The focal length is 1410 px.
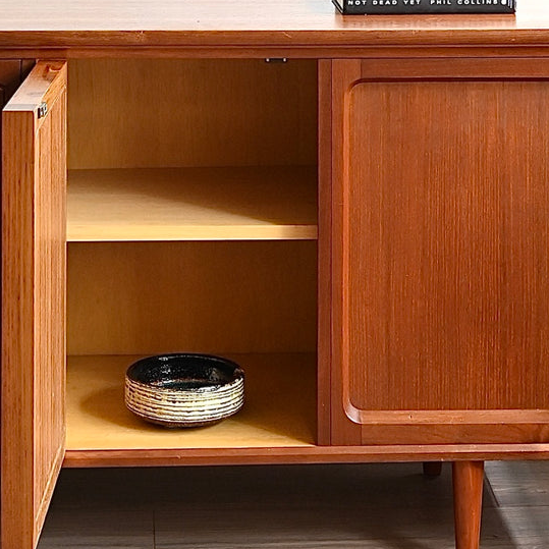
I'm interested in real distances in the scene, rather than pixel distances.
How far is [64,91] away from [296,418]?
58 centimetres

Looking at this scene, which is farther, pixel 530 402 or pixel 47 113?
pixel 530 402

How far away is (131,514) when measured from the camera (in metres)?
2.17

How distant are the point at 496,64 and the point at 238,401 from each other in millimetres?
587

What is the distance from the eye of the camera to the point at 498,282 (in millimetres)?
1894

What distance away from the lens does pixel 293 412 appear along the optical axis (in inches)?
80.3

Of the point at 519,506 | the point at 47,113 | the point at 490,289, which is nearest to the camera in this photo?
the point at 47,113

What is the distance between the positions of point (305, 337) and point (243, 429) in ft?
1.17

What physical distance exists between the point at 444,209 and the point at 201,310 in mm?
548

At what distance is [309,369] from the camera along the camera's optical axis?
2.24 meters

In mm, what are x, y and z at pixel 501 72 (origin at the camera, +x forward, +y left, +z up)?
(1835, -292, 260)

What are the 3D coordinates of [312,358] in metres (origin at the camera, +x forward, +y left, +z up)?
(2.28, -0.06, -0.13)

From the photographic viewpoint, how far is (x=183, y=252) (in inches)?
88.7

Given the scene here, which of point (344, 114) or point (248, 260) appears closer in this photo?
point (344, 114)

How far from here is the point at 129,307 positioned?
7.41 ft

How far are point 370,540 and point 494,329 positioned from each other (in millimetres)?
402

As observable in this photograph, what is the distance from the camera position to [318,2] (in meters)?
2.07

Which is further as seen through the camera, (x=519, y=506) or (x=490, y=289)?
(x=519, y=506)

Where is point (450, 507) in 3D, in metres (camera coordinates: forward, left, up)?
(2.23, -0.27, -0.36)

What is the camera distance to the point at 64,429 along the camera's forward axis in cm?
189

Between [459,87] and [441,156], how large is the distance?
3.7 inches

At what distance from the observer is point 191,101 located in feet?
7.23

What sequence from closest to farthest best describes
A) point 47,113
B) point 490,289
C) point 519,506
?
1. point 47,113
2. point 490,289
3. point 519,506
